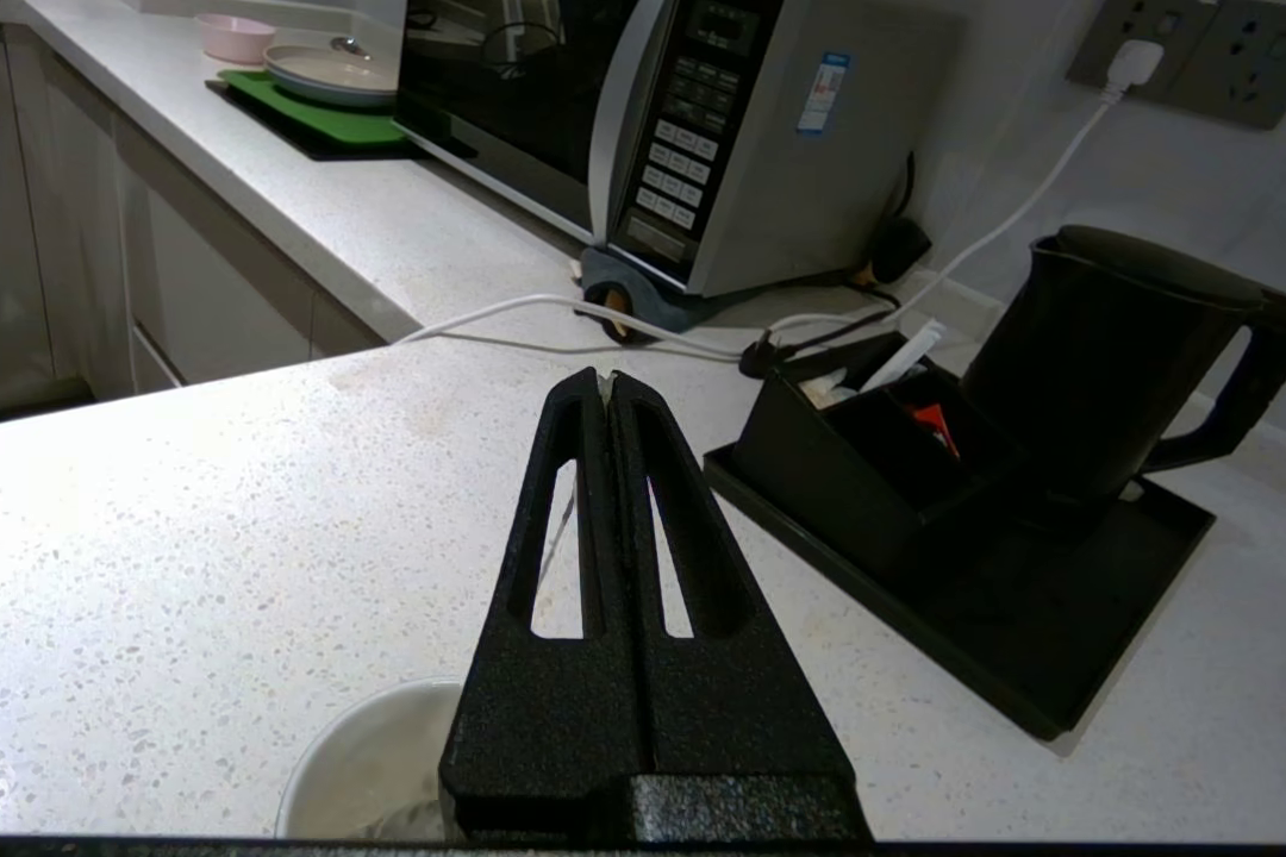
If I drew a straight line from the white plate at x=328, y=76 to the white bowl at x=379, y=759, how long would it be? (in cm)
~96.9 cm
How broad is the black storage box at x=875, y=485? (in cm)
~15.8 cm
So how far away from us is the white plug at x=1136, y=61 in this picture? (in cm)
~68.3 cm
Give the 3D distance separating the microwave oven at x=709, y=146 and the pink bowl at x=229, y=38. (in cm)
~85.0 cm
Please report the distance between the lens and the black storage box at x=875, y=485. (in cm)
~42.2 cm
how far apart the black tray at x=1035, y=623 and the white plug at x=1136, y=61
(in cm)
~54.9 cm
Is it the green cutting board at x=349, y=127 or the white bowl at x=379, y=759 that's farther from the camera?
the green cutting board
